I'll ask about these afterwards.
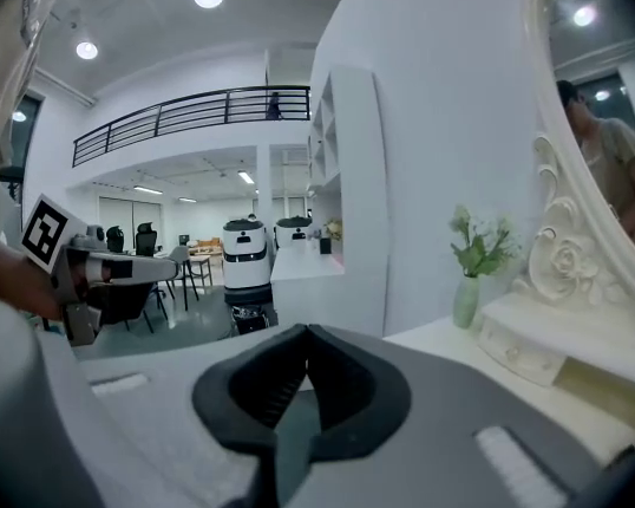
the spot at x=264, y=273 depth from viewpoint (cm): 238.7
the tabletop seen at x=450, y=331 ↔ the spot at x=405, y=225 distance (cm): 53.0
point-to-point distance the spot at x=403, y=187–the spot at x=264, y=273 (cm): 206.6
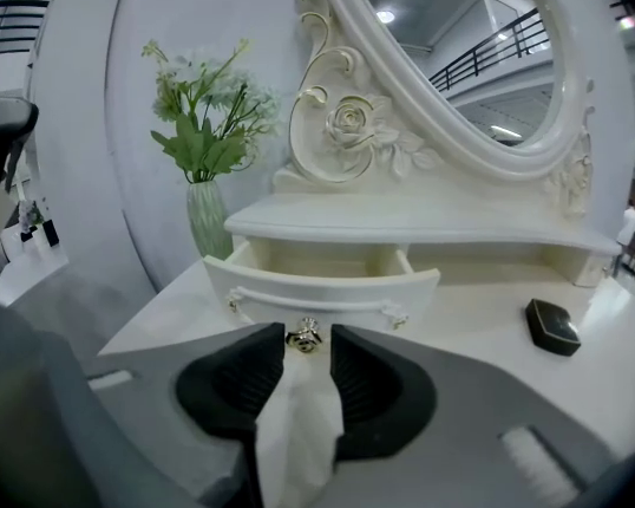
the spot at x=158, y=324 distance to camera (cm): 15.9
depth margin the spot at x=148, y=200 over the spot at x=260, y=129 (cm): 19.7
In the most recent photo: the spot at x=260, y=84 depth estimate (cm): 13.1
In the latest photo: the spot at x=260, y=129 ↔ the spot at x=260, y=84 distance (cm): 6.2
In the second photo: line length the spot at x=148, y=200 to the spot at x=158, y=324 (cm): 46.1
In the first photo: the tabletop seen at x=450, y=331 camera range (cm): 36.7
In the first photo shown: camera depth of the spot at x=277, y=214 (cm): 444.0
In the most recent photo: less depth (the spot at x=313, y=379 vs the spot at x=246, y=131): spot at x=313, y=379
